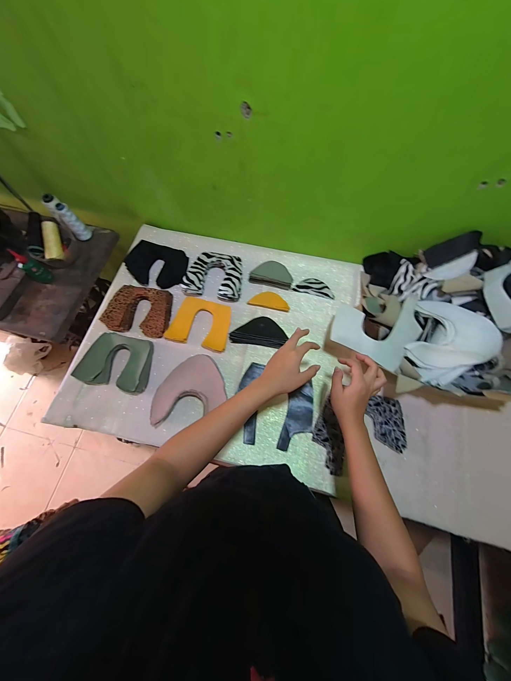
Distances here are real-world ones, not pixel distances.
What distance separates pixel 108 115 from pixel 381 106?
54.4 cm

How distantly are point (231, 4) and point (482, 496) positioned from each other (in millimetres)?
972

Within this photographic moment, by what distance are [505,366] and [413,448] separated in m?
0.274

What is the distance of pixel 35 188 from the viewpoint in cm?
77.7

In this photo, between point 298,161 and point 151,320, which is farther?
point 151,320

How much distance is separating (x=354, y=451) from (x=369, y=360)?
16.5 centimetres

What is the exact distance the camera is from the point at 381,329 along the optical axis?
56.6 centimetres

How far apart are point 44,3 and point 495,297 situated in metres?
0.965

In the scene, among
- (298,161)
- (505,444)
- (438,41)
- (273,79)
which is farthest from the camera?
(505,444)

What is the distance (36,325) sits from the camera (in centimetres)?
70.5

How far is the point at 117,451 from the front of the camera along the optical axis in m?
1.247

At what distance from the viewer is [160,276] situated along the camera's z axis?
2.347 ft

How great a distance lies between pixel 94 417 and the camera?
60.4 cm

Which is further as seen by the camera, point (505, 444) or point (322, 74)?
point (505, 444)

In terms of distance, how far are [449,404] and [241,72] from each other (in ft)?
2.558

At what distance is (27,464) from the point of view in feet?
4.184

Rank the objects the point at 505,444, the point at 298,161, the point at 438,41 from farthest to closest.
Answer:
the point at 505,444 → the point at 298,161 → the point at 438,41

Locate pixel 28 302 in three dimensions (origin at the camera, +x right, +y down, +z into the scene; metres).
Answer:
(-0.652, -0.108, 0.720)

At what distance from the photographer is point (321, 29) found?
1.134 ft

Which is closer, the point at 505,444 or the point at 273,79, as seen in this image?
the point at 273,79

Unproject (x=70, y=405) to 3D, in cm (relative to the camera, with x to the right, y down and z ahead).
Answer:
(-44.7, 15.6, 60.3)

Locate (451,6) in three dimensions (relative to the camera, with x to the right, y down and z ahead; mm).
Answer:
(242, -412, 308)

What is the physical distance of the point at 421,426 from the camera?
569 mm
